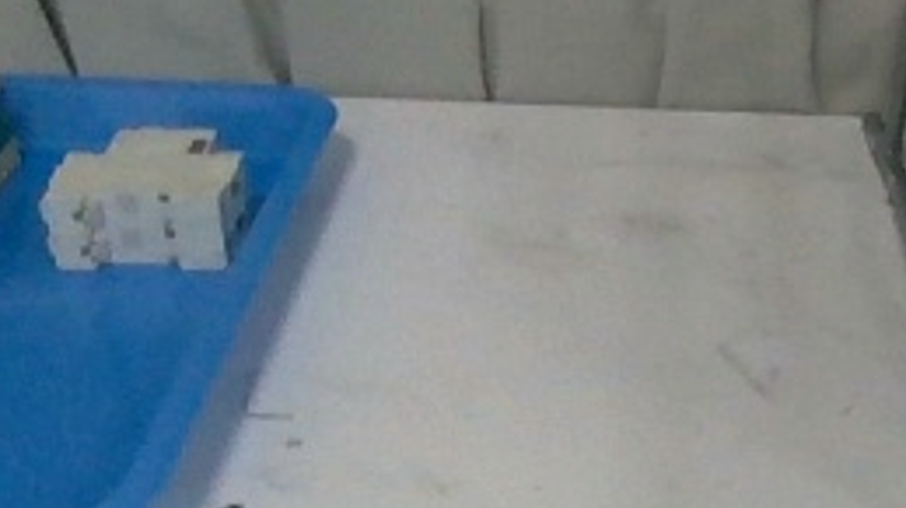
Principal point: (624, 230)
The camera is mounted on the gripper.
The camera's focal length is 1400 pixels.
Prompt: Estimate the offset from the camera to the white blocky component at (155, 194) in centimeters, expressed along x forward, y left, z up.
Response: (59.1, 19.9, 1.6)

